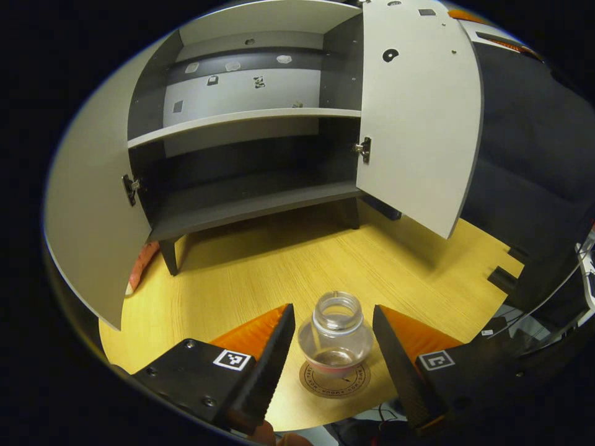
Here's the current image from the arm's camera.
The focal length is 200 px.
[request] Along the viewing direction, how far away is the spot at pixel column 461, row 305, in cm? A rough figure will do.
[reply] 21
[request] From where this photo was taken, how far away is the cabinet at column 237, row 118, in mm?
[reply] 257
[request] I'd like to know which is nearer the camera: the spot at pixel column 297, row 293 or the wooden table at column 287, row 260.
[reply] spot at pixel column 297, row 293
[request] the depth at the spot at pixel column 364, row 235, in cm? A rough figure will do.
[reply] 41
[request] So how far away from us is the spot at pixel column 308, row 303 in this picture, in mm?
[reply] 277
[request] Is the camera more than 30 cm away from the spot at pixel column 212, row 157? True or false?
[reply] True.
